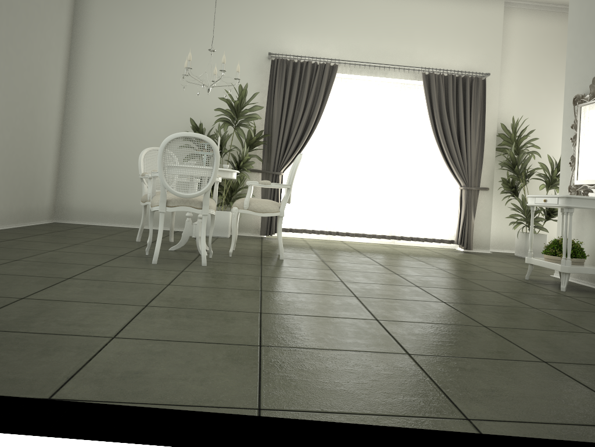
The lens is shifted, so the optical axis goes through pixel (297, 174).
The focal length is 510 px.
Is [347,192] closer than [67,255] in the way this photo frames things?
No

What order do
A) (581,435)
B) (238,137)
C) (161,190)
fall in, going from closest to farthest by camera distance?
(581,435), (161,190), (238,137)

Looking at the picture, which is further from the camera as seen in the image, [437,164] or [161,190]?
[437,164]

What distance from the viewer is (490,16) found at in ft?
25.8

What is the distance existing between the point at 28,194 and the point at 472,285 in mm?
5354

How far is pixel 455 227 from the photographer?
302 inches

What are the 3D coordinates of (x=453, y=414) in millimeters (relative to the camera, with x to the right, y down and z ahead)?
(467, 716, 1535)

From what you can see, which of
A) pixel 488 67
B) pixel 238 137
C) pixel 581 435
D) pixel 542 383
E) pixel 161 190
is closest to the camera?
pixel 581 435

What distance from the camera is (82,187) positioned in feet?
24.1

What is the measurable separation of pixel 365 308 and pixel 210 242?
207 cm

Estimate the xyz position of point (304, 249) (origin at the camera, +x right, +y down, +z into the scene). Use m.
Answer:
(0.09, 0.89, 6.07)

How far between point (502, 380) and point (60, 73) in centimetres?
698

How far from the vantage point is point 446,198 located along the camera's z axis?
769 centimetres

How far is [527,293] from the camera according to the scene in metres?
4.04

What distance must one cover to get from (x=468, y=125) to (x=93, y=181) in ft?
18.0

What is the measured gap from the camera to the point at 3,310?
2328 mm

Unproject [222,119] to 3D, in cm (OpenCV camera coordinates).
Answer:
(-99, -73, 675)

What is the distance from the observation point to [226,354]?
1.95 metres

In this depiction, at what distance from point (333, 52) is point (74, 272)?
17.5 ft

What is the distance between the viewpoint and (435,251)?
7300 mm

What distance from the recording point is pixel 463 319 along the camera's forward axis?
2888mm

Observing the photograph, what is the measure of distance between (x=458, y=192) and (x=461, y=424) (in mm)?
6548
